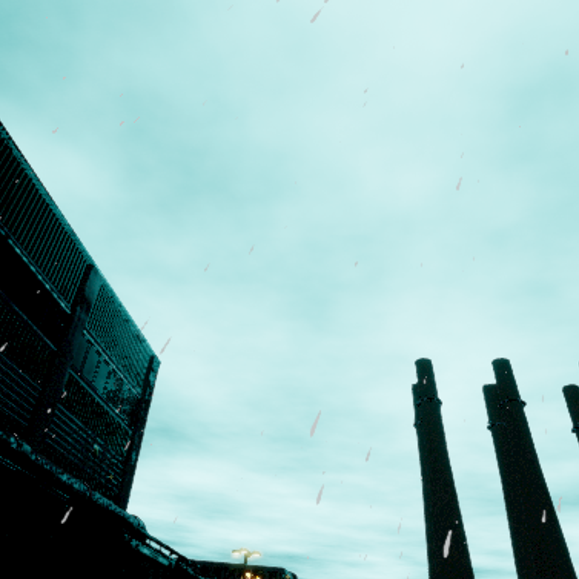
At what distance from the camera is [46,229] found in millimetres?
17082

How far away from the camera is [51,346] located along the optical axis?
687 inches

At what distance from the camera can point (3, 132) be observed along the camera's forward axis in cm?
1451

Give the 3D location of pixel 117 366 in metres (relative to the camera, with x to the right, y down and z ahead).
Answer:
(-7.99, 3.53, 22.62)

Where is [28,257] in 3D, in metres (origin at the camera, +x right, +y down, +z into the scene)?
(-8.92, -1.11, 16.06)

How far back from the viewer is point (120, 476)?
22.9m

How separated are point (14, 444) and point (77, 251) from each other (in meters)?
8.38

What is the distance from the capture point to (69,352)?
18.3m

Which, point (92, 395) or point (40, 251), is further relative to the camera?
point (92, 395)

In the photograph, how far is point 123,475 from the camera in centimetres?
2300

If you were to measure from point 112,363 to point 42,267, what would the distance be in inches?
266

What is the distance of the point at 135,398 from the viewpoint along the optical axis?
24888 mm

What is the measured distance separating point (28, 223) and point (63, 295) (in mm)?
3316

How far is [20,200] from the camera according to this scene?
15.6 metres

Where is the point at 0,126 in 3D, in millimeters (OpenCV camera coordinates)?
(-9062, -5116, 14316)

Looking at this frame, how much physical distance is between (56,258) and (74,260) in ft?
4.15

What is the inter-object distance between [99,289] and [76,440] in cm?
612

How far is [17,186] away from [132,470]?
48.1ft

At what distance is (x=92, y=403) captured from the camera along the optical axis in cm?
2039
